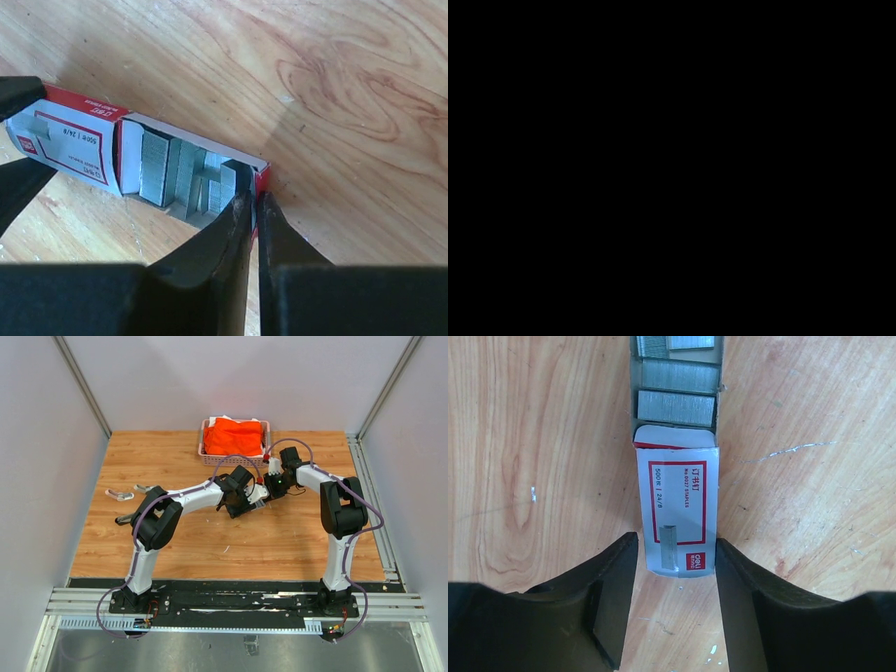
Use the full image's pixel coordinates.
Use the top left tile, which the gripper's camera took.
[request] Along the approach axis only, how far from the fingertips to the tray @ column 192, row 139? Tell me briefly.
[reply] I'd say 0.020 metres.
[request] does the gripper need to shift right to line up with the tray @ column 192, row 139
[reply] nope
